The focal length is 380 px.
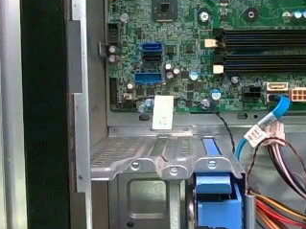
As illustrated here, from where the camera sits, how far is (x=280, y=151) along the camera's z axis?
0.304 meters

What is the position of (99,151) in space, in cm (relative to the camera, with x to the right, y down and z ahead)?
(-3.5, 2.4, 25.4)

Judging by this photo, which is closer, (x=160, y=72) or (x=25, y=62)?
(x=25, y=62)

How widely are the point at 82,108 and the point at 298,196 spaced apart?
232 mm

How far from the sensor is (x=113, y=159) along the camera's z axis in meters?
0.215

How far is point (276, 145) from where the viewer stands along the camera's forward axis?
1.000 feet

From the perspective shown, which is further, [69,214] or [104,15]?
[104,15]

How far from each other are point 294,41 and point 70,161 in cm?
21.4

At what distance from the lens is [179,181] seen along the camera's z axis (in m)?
0.182

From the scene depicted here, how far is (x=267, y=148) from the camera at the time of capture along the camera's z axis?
32.2cm

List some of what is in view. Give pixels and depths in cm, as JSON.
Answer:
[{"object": "drive cage", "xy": [151, 193], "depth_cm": 34.0}, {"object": "disk", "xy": [219, 190], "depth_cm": 17.3}]

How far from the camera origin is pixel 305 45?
0.976 ft

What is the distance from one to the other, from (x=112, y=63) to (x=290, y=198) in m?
0.192

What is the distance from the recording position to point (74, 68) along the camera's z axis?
16.8 cm

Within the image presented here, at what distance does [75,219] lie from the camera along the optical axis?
17.4cm

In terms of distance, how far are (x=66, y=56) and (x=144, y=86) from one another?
15.3 cm

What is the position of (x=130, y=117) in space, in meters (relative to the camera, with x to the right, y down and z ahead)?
(-0.019, 0.002, 0.326)

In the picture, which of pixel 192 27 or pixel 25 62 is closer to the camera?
pixel 25 62
